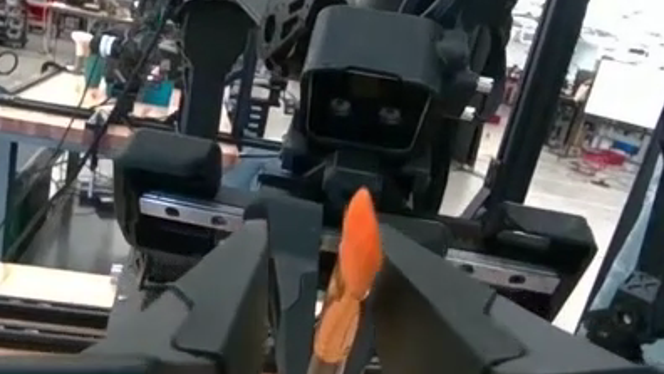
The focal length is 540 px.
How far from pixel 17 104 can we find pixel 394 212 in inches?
65.14

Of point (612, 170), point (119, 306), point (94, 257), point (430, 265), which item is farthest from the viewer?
point (612, 170)

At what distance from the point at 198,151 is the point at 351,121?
0.062 m

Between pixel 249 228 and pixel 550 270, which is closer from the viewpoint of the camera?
pixel 249 228

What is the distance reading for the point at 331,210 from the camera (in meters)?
0.219

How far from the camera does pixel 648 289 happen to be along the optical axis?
74.3 centimetres

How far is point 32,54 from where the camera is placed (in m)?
4.956

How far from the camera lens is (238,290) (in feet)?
0.246

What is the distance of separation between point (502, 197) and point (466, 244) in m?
0.437

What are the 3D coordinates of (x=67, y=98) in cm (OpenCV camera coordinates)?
(-89.9, -30.2, 174.8)

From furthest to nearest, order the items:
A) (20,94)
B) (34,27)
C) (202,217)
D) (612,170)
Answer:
(612,170)
(34,27)
(20,94)
(202,217)

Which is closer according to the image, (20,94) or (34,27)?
(20,94)

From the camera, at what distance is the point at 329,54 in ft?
0.636

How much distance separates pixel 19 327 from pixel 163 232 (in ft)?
1.543

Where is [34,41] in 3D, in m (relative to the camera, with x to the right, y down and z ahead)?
(-2.921, -1.430, 4.971)

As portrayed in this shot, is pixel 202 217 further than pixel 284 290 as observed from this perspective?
Yes

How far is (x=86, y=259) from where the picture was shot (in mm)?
2287

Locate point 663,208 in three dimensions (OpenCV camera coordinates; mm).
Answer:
(413, 26, 731)

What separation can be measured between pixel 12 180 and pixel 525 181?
4.818 feet

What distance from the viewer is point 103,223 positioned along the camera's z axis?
8.605 feet

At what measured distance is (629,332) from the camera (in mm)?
772

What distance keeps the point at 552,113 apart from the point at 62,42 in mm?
5343

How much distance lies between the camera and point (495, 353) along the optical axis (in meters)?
0.063
